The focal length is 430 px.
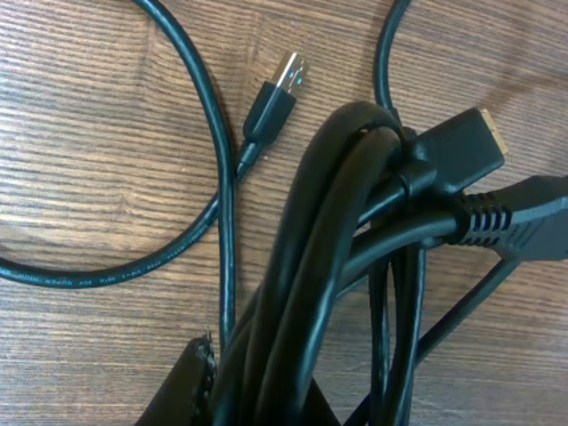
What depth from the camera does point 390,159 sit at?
9.2cm

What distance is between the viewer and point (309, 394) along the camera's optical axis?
7.0 centimetres

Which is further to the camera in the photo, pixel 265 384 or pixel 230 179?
pixel 230 179

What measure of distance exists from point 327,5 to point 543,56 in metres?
0.11

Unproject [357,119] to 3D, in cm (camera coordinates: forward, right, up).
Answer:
(8.6, 1.4, 1.8)

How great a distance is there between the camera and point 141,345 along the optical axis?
150 millimetres

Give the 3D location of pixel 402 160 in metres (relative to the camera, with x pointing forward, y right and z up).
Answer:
(0.096, 0.025, 0.011)

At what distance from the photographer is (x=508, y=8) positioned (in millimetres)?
198

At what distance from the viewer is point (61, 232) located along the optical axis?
0.451ft

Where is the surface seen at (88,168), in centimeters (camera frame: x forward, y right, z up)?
(13.9, -6.6, 1.5)

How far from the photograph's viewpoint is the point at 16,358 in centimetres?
13.5

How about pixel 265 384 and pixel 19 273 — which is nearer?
pixel 265 384

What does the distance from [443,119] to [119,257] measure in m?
0.14

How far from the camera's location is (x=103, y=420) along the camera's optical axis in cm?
14.7

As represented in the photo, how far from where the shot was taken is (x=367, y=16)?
0.569ft

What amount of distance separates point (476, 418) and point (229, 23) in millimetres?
203

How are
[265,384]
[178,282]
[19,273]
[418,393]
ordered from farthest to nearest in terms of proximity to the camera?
[418,393]
[178,282]
[19,273]
[265,384]

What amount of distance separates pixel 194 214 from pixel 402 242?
85 millimetres

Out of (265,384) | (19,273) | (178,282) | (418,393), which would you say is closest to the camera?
(265,384)

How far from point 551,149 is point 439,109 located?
65 millimetres

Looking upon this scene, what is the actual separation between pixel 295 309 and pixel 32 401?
0.12 meters

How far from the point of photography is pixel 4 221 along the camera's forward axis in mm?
131

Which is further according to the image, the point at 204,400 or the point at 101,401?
the point at 101,401
